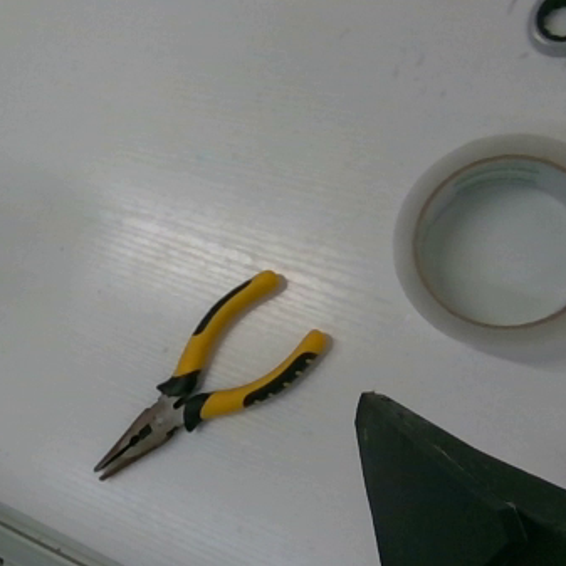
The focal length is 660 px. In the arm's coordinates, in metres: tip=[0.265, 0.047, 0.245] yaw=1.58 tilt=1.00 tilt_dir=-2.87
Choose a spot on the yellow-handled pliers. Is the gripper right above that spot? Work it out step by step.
Yellow-handled pliers: at (180, 407)
Where the gripper would land: (346, 389)
Error right in the image ≈ -0.094 m
Error up in the image ≈ -0.011 m
Image right, in the arm's axes = (cos(yaw), sin(yaw)) = (cos(1.58), sin(1.58)) = (-0.009, 1.000)
Image up, in the arm's axes = (-sin(yaw), cos(yaw)) = (-1.000, -0.009)
Move = error right · image right + error up · image up = -0.094 · (-0.009, 1.000) + (-0.011) · (-1.000, -0.009) = (0.012, -0.094) m
Goal = tip + move = (0.265, 0.047) + (0.012, -0.094) = (0.277, -0.047) m
Distance to move = √(0.012² + (-0.094)²) = 0.095 m
Lined up (within 0.02 m)? 0.095 ≥ 0.02, so no
